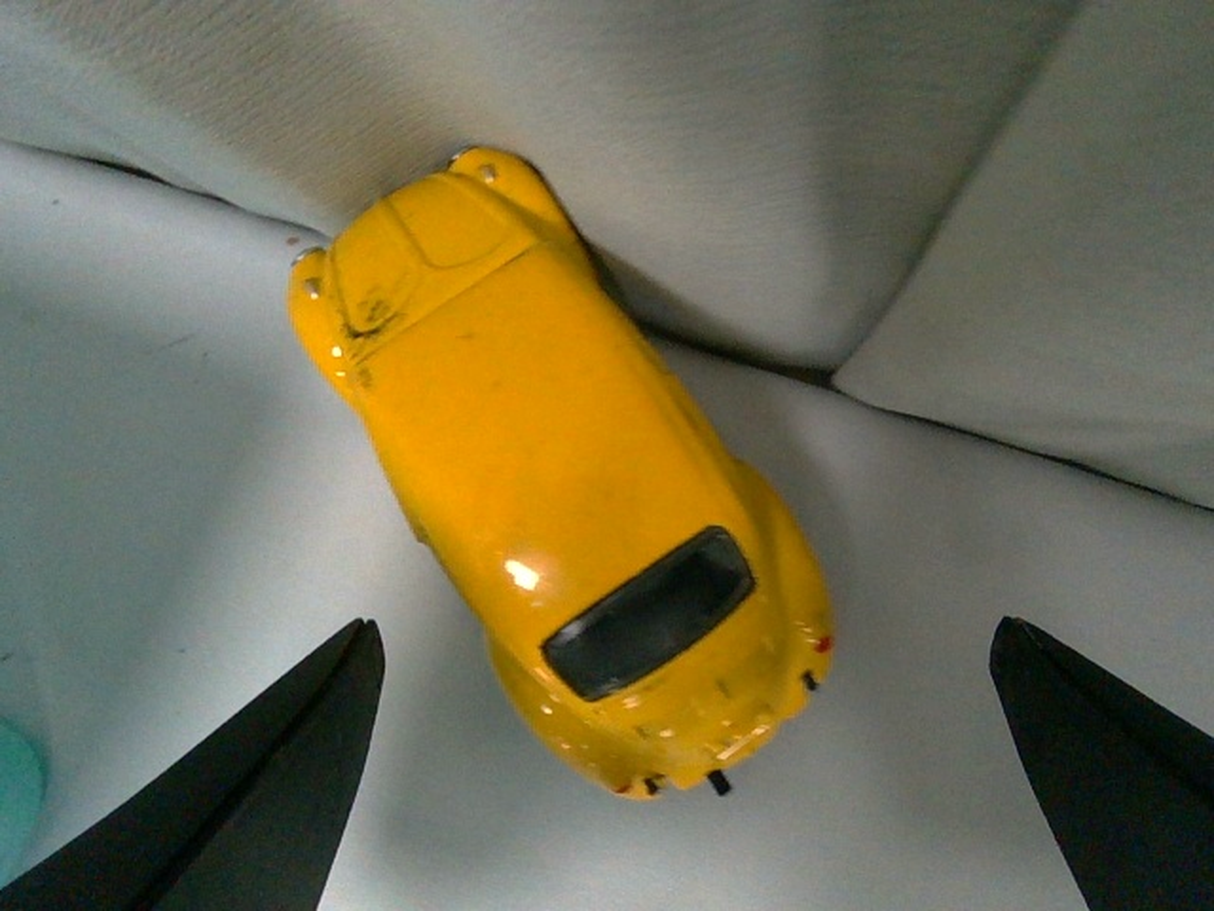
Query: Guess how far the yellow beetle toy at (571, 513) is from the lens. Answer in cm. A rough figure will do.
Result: 9
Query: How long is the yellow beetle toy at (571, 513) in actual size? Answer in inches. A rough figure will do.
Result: 4
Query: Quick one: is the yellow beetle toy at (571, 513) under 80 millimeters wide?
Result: Yes
